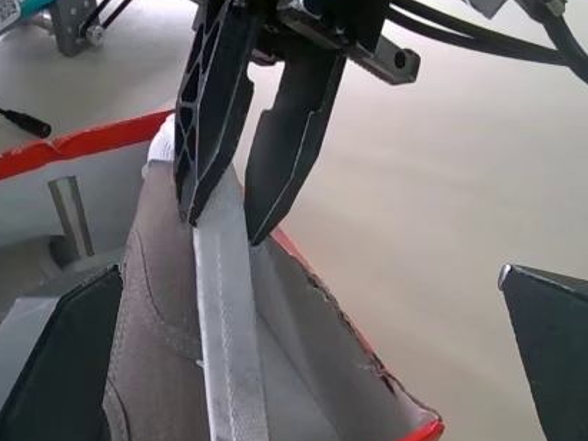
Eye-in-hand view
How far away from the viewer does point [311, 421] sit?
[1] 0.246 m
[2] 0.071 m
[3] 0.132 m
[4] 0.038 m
1
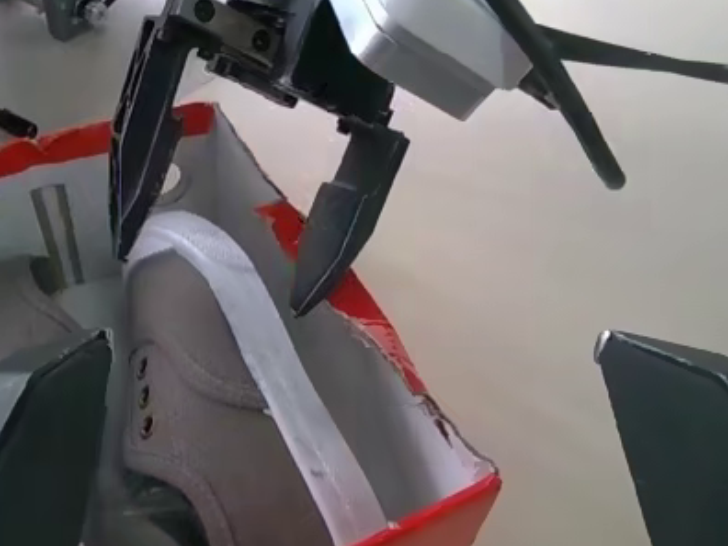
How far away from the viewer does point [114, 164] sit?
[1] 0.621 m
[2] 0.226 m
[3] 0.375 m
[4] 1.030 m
2
